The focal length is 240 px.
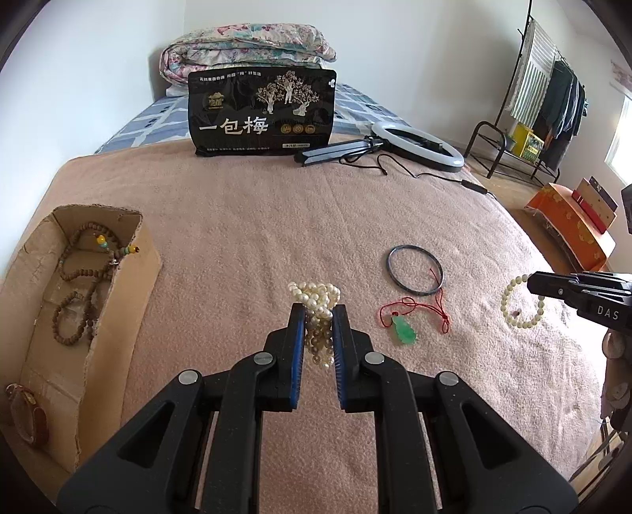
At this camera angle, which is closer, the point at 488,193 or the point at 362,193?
the point at 362,193

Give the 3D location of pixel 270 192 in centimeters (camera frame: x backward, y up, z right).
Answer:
(-31.2, 7.5, -6.0)

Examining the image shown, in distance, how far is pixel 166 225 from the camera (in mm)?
244

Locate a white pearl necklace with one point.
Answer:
(316, 295)

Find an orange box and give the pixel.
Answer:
(572, 229)

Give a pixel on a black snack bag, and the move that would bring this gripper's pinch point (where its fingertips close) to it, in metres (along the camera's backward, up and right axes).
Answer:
(262, 115), offset (-0.206, 0.246, -0.084)

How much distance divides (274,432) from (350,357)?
4.21 inches

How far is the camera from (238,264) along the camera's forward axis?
0.22 metres

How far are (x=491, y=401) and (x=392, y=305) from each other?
0.15 m

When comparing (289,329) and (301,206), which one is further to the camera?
(301,206)

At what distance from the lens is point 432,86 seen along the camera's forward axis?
4.539 ft

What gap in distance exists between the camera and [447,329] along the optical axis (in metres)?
0.20

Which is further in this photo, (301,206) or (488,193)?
(488,193)

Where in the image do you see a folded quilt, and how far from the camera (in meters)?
[249, 50], 0.710 meters

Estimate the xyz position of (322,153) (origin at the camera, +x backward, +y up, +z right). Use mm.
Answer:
(-377, 156, 10)

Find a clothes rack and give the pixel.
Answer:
(541, 99)

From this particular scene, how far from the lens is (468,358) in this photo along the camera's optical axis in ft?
0.60

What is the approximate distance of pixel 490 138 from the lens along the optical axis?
1530 mm

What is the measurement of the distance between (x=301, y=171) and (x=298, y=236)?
0.473 feet

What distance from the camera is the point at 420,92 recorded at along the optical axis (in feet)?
4.66

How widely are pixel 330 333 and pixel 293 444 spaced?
0.09m

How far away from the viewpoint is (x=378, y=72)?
1285 mm

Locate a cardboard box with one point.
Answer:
[79, 301]
